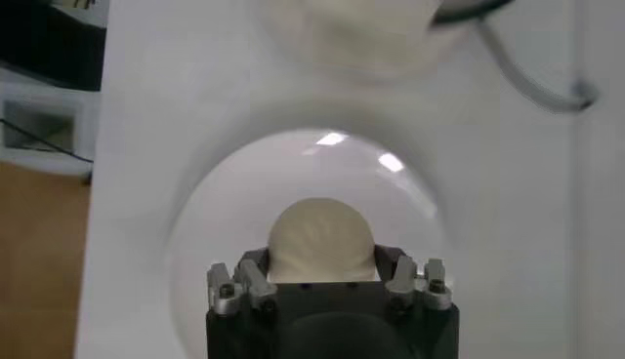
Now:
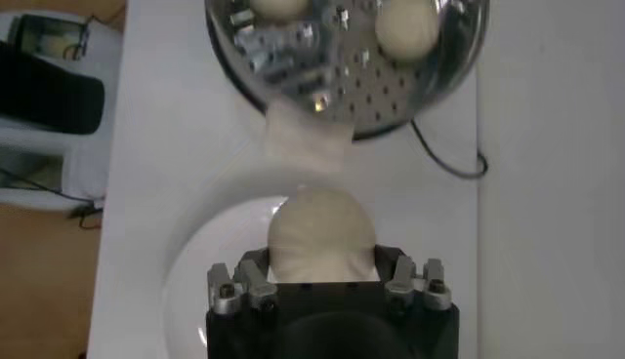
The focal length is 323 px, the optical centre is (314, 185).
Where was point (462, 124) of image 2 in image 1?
[555, 38]
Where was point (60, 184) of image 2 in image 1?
[72, 146]
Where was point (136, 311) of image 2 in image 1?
[136, 272]
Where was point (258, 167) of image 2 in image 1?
[287, 92]
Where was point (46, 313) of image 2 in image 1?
[70, 284]
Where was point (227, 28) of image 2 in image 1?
out of view
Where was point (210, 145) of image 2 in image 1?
[226, 64]
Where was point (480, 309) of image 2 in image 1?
[578, 282]
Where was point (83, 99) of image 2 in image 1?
[93, 51]
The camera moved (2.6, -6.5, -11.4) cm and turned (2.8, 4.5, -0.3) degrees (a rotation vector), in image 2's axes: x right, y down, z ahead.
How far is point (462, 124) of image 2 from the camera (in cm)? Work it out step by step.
In image 1: (555, 38)
Lens distortion: small
Without the rotation = (555, 38) rotated by (-2.8, -4.5, 0.3) degrees = (514, 65)
Shift in y = 65 - 124 = -59 px
Pixels from centre = 65 - 185 = -120 px
Depth = (focal length · move down - pixels from centre · move ahead) / shift = (323 · (-6.5) - (-120) · (-11.4)) / (-59) = (-2099.5 - 1368) / (-59) = -3467.5 / (-59) = 58.8 cm
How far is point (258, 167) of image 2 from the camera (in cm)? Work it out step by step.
In image 1: (287, 92)
Lens distortion: small
Without the rotation = (287, 92) rotated by (-2.8, -4.5, 0.3) degrees = (262, 108)
Shift in y = 108 - 167 = -59 px
Pixels from centre = 108 - 185 = -77 px
Depth = (focal length · move down - pixels from centre · move ahead) / shift = (323 · (-6.5) - (-77) · (-11.4)) / (-59) = (-2099.5 - 877.8) / (-59) = -2977.3 / (-59) = 50.5 cm
